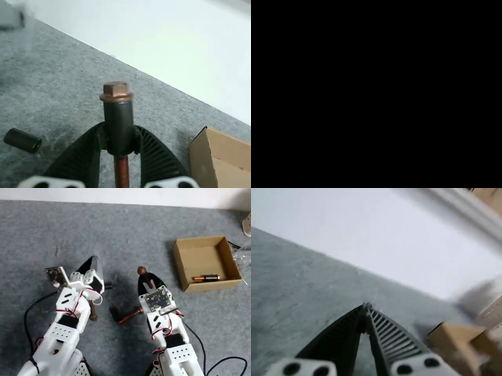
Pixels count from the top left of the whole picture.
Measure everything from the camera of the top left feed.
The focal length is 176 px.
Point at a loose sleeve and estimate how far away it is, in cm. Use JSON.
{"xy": [21, 140], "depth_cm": 19.0}
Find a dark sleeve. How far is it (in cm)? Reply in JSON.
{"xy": [117, 123], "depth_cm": 10.9}
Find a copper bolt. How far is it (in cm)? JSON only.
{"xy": [115, 90], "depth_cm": 10.9}
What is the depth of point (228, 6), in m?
0.340
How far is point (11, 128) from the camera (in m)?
0.196
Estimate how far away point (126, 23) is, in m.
0.418
